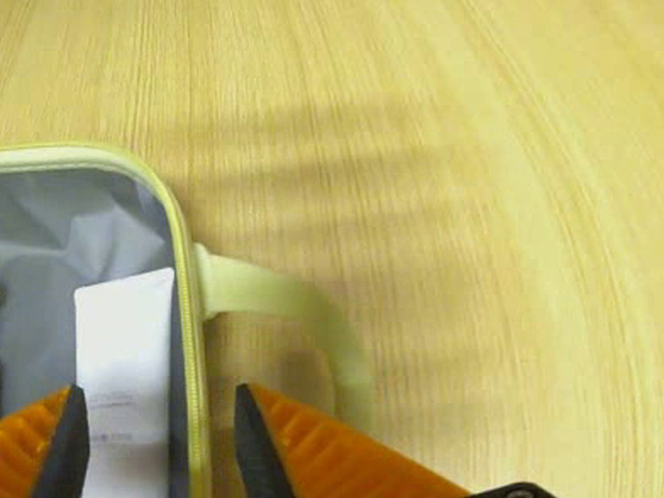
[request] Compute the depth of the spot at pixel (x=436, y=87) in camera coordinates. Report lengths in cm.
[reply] approximately 33.2 cm
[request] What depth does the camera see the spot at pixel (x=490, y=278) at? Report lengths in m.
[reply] approximately 0.279 m
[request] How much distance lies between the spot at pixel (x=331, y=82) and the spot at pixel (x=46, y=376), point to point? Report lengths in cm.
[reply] approximately 25.8 cm
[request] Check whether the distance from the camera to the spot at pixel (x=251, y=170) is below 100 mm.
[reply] no
